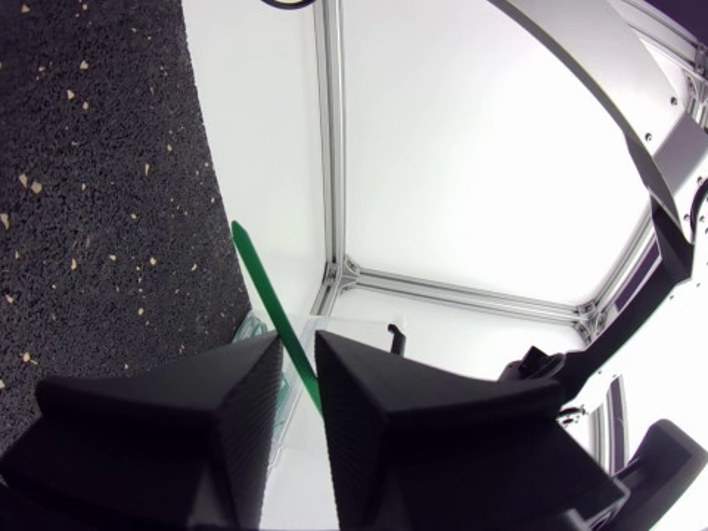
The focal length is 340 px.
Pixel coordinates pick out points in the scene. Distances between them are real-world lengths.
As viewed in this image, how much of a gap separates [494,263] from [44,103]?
2.720 feet

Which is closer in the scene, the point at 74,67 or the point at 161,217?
the point at 74,67

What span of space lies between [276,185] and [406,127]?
29.9cm

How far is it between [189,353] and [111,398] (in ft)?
0.864

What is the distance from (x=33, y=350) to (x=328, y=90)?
0.558m

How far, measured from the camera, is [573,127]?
49.4 centimetres

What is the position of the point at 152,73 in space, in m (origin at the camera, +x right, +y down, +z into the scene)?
(-0.119, -0.119, 0.153)

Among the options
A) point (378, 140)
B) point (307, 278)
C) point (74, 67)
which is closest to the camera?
point (74, 67)

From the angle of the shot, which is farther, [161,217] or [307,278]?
[307,278]

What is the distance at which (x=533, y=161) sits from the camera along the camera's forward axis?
1.854 ft

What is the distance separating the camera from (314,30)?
0.432m

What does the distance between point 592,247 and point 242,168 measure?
774 mm

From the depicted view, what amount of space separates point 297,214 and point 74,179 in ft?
1.346

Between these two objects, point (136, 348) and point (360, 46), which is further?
point (360, 46)

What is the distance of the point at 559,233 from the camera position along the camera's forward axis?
65.9 cm

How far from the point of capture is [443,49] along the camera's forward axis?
1.520 feet

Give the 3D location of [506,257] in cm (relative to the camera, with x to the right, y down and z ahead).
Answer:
(36.5, -1.5, 74.0)

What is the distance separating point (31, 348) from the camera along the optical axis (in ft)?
0.343

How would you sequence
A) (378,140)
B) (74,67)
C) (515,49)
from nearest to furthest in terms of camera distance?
(74,67)
(515,49)
(378,140)

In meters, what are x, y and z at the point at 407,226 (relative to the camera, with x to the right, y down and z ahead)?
(0.122, -0.086, 0.745)

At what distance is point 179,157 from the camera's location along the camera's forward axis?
204 mm

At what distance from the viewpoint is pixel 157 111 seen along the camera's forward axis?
0.168 m

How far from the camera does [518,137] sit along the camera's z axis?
21.34 inches
